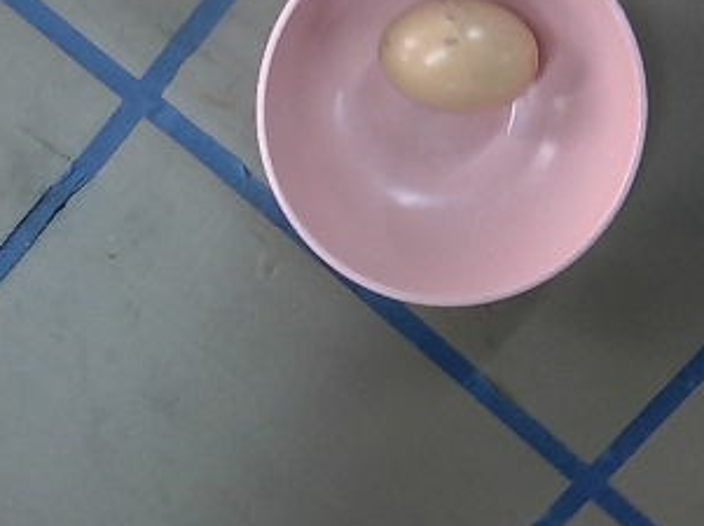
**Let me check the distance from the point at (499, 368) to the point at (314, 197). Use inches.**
3.9 inches

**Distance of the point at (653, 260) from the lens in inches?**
16.4 inches

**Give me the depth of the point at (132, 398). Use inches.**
16.8 inches

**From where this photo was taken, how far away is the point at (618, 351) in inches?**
16.6 inches

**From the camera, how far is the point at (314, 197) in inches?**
15.8 inches

